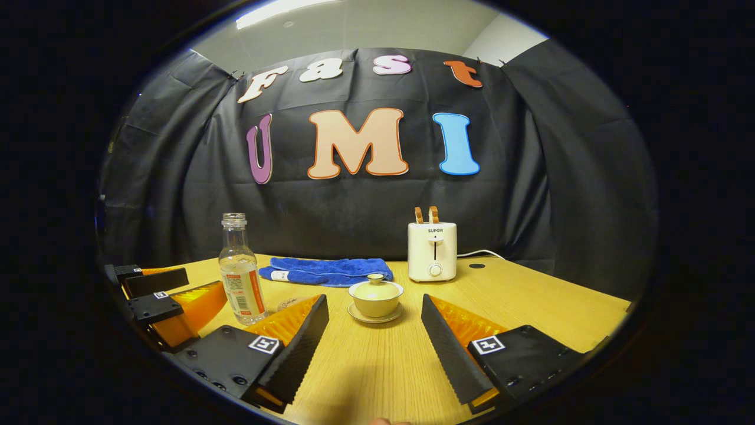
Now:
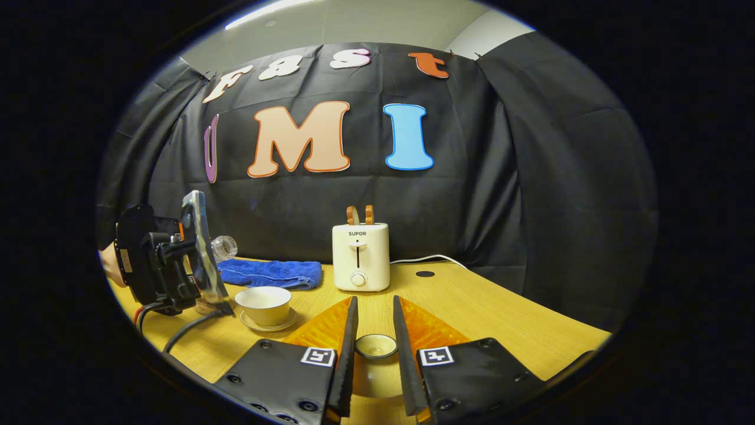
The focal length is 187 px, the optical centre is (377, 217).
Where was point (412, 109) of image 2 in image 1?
[458, 118]
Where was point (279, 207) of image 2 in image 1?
[341, 208]
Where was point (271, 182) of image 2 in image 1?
[331, 183]
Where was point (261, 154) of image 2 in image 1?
[321, 156]
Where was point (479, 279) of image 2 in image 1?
[523, 269]
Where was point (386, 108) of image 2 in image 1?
[435, 117]
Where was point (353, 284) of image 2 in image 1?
[429, 275]
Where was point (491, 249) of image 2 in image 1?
[526, 245]
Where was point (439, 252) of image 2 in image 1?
[484, 248]
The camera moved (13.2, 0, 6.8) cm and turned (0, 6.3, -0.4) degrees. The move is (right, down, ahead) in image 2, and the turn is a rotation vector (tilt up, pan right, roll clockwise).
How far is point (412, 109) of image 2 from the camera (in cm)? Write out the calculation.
Match in image 1: (458, 118)
Lens distortion: too large to triangulate
Estimated depth ≈ 59.2 cm
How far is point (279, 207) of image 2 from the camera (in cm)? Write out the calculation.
Match in image 1: (341, 208)
Lens distortion: too large to triangulate
Estimated depth ≈ 58.2 cm
